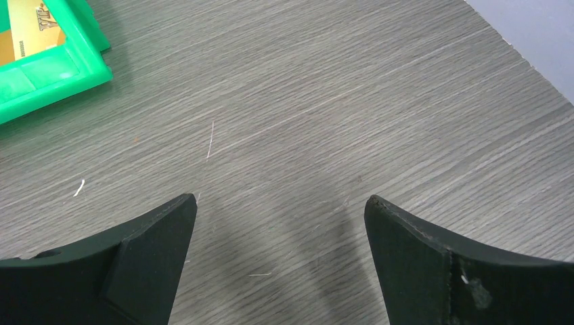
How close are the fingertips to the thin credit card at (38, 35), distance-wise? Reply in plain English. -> From the end effector fingertips to the thin credit card at (38, 35) it is 9.6 inches.
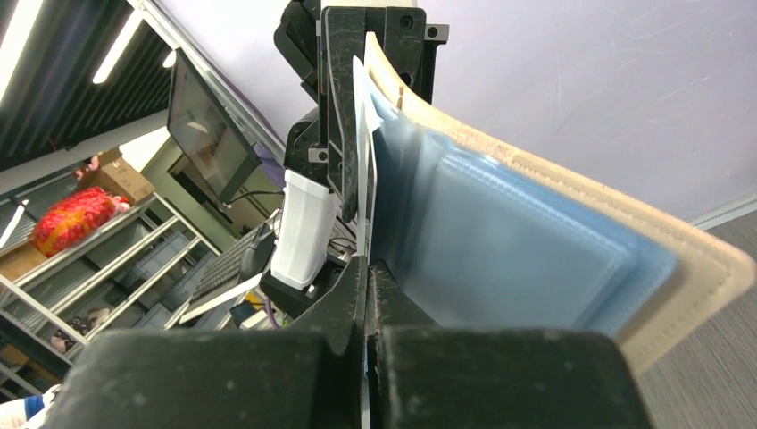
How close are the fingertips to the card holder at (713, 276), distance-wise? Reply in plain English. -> From the end effector fingertips to the card holder at (713, 276) it is 4.0 inches.
